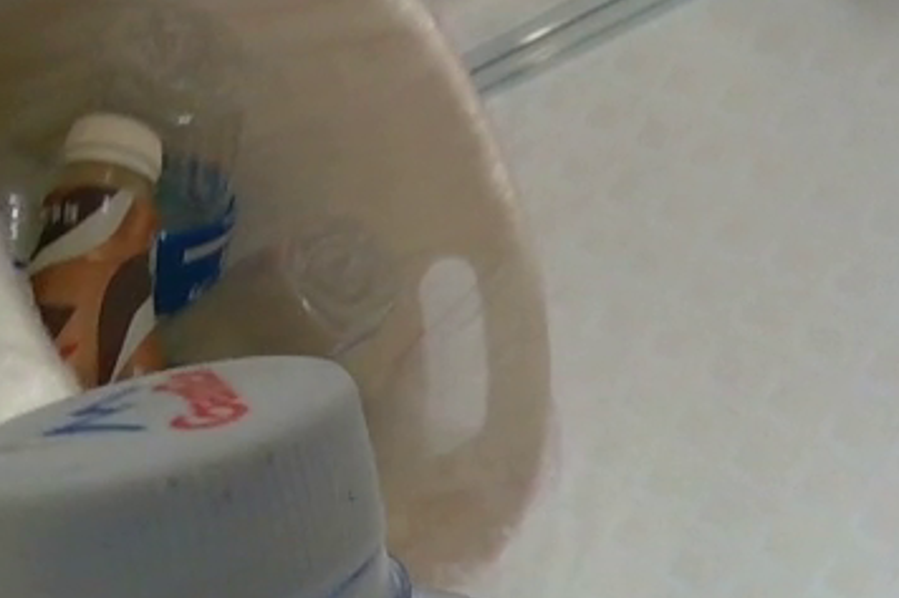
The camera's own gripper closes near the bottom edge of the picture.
1. What translation, sideways and vertical only, points the jaws at the pale cap at <167, 515> in cm?
left: 2.5 cm, then up: 1.7 cm
2. if the hand moves 10 cm straight ahead, does it still fall short of the peach bin at <420, 99>
Yes or no?
yes
3. fingertips to the orange-brown labelled bottle at <99, 271> under 14 cm? Yes or no?
no
